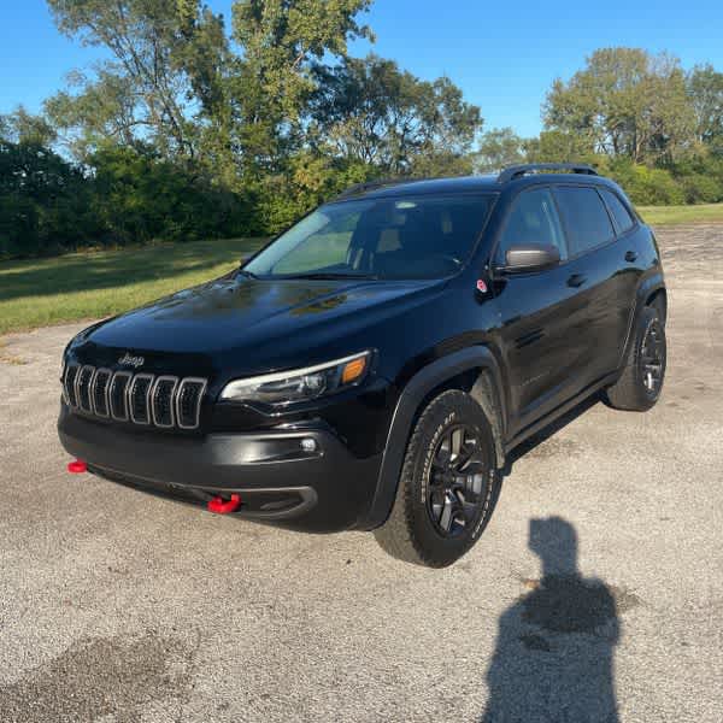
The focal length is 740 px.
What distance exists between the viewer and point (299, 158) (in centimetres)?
4000

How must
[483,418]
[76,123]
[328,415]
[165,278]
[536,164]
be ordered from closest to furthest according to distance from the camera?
[328,415]
[483,418]
[536,164]
[165,278]
[76,123]

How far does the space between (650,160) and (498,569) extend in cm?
7610

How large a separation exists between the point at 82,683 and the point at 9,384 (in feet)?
18.3

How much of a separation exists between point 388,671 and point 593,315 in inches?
108

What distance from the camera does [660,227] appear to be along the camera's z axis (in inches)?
1155

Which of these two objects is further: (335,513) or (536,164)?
(536,164)

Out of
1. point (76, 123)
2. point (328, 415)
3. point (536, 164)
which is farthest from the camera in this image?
point (76, 123)

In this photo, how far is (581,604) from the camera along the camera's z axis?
3055 millimetres

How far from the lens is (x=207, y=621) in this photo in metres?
3.08

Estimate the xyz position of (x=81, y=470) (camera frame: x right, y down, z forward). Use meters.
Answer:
(-1.38, 0.54, 3.64)

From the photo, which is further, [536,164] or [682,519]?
[536,164]

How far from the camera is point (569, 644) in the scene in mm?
2795

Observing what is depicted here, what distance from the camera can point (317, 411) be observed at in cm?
287

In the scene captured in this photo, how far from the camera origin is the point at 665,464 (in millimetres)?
4570

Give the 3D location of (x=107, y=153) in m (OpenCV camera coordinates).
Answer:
(-11.25, -9.22, 32.91)

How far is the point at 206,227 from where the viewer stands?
113ft

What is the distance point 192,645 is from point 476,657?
3.61 ft

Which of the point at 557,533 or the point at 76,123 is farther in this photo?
the point at 76,123

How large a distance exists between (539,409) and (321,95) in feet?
184

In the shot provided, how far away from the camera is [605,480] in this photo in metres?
4.36

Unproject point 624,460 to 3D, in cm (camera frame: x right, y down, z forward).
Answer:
(166, 63, 467)

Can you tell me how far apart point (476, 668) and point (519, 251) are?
200cm
